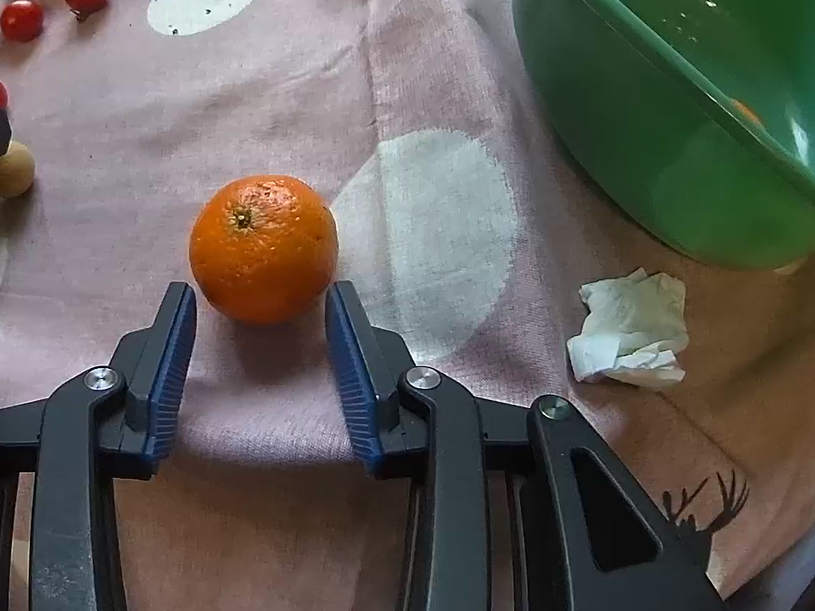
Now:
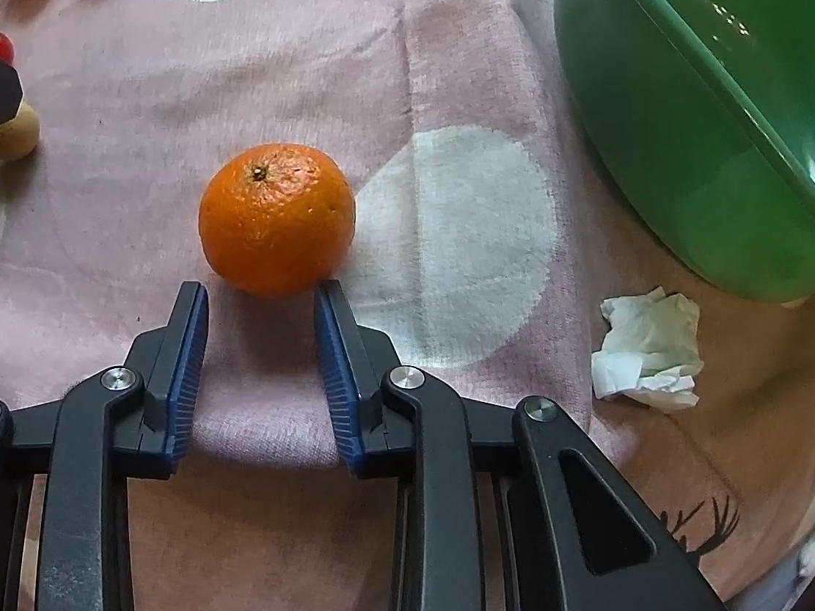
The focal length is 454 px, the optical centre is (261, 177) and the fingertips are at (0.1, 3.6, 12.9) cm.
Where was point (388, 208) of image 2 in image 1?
[360, 216]
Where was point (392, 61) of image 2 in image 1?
[358, 76]
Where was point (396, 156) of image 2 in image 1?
[365, 166]
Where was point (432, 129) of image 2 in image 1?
[396, 136]
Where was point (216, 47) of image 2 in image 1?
[194, 78]
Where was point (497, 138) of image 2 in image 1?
[457, 137]
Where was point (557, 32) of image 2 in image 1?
[516, 30]
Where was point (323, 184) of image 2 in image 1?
[305, 216]
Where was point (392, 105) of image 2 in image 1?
[359, 118]
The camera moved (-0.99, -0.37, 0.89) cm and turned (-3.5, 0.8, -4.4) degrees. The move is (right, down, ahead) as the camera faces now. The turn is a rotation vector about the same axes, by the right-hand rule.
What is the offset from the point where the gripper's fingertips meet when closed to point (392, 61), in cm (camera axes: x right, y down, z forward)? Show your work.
Same point in image 1: (358, 76)
Lens distortion: too large to triangulate
Depth ~ 15.8 cm
Right of the camera ~ 4.8 cm
Down from the camera ~ -4.3 cm
Offset = (right, down, depth) - fingertips = (4.8, -4.3, 15.8) - (0.1, 3.6, 12.9) = (4.7, -7.9, 2.9) cm
Between the fingers? no
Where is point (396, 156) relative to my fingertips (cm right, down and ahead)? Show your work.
Same point in image 1: (365, 166)
Lens distortion: small
Corrected for the turn = (365, 166) rotated by (3.5, -0.8, 4.4) degrees = (360, 146)
Disparity in x = 360 - 396 = -36 px
Pixels from centre = 360 - 261 = 99 px
Depth = (focal length * move right - pixels from centre * move ahead) / disparity = (454 * (-0.99) - 99 * 0.89) / (-36) = (-449.46 - 88.11) / (-36) = -537.57 / (-36) = 14.9 cm
Right of the camera ~ 4.6 cm
Down from the camera ~ -0.7 cm
Offset = (right, down, depth) - fingertips = (4.6, -0.7, 14.9) - (0.1, 3.6, 12.9) = (4.5, -4.3, 2.0) cm
Between the fingers? no
